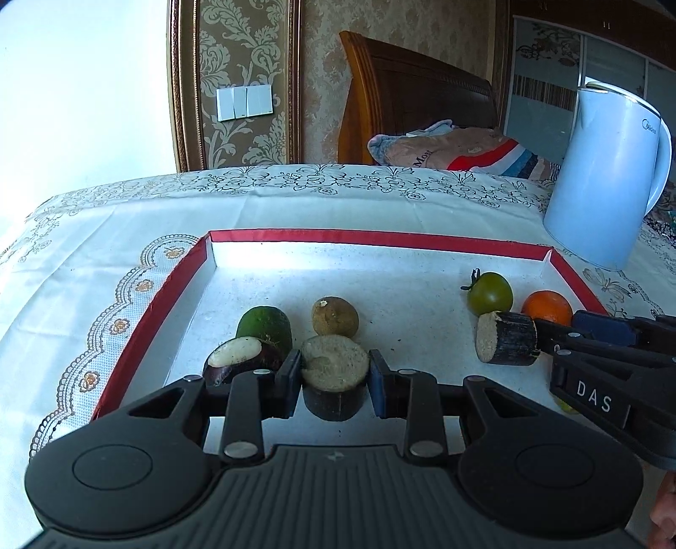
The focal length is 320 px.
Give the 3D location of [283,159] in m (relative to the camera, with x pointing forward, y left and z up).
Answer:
(0.928, 0.160, 0.379)

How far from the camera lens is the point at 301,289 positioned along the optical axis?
23.8cm

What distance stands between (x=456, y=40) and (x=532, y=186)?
164.7cm

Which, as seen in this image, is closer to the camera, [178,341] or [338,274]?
[178,341]

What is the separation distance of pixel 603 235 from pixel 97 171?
98.2cm

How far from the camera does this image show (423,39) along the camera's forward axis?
1.22 meters

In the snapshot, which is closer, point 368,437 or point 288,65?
point 368,437

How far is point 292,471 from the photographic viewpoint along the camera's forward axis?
0.176ft

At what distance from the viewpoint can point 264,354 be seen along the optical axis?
0.14 m

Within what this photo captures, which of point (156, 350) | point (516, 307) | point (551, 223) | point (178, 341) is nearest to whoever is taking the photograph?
point (156, 350)

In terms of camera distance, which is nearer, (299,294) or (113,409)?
(113,409)

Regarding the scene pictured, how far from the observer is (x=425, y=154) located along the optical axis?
0.94m

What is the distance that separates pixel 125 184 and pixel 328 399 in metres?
0.55

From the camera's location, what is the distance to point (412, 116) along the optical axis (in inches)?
46.98

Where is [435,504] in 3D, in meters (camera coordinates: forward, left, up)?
(0.044, -0.018, -0.040)

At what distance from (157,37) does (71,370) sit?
2.408 ft

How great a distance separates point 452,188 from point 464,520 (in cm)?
48.9

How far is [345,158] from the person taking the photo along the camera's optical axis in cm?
113.0

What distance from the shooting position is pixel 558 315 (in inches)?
7.04

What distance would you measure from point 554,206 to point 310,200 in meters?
0.33

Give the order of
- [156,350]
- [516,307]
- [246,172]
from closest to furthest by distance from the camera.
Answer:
[156,350] < [516,307] < [246,172]

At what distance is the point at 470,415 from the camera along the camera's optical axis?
79mm

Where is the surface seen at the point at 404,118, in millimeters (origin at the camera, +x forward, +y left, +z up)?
(1150, -281, 663)
